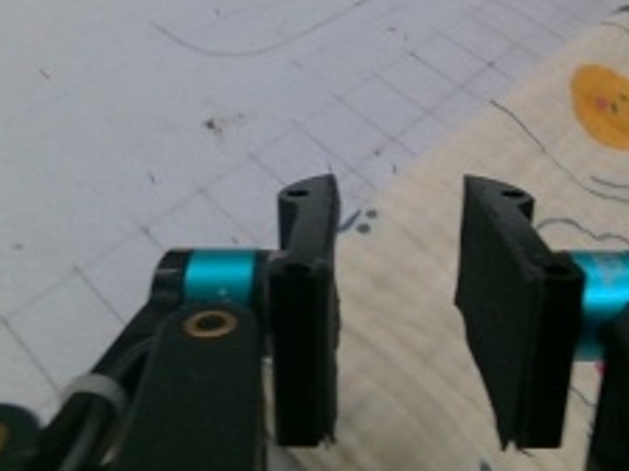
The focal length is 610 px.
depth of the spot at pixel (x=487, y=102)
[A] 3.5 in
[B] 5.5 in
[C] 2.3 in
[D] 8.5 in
[D] 8.5 in
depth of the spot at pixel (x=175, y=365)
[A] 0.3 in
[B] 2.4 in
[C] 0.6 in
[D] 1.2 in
[B] 2.4 in
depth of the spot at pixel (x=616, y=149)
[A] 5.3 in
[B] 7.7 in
[B] 7.7 in
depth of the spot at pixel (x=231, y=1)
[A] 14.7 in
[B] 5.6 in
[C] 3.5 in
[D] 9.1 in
[D] 9.1 in
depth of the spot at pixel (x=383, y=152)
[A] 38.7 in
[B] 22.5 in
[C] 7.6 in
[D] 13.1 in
[C] 7.6 in
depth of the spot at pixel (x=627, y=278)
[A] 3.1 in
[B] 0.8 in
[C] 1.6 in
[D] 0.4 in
[A] 3.1 in
